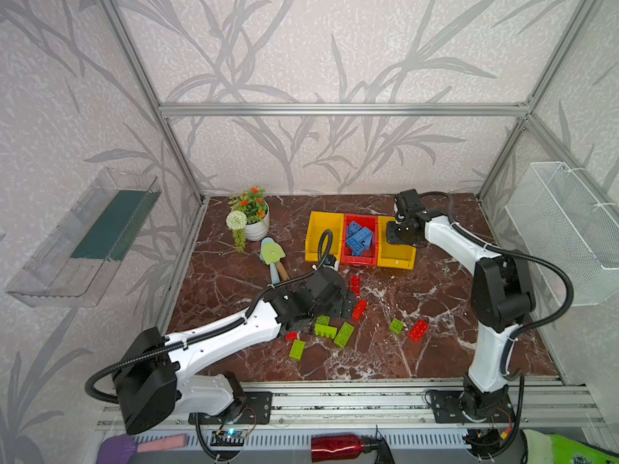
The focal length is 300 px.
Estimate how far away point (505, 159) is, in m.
1.090
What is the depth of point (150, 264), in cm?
95.3
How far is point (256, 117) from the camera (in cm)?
100.1
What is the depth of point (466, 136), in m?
1.071
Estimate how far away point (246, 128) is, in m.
1.035
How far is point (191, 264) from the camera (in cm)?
102.8
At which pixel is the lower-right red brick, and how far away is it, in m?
(418, 331), 0.860 m
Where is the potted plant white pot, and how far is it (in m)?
(248, 218), 0.984 m
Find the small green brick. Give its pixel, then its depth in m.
(396, 326), 0.873 m
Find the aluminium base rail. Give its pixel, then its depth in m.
(307, 404), 0.767 m
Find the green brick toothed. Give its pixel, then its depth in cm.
(327, 331), 85.5 cm
